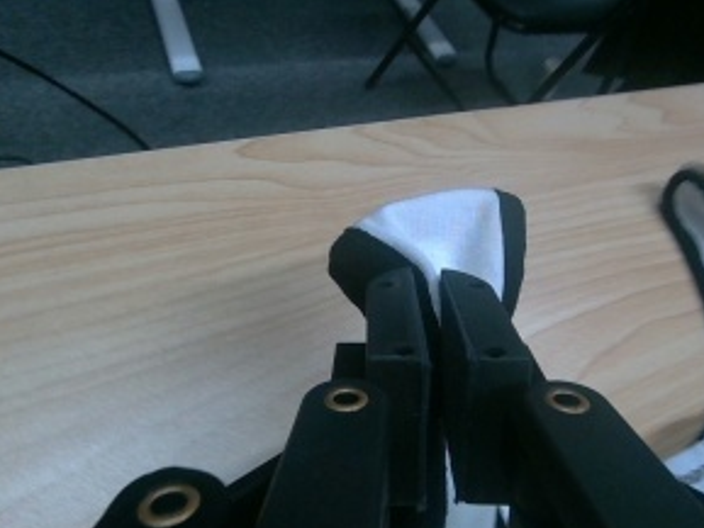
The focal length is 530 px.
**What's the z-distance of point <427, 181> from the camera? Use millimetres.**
236 millimetres

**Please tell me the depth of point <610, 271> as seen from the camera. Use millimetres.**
223 millimetres

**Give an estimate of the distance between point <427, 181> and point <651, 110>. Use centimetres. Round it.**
17 centimetres

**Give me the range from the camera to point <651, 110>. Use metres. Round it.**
0.31 metres

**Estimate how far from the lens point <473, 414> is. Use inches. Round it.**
3 inches

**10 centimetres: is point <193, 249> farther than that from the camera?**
yes

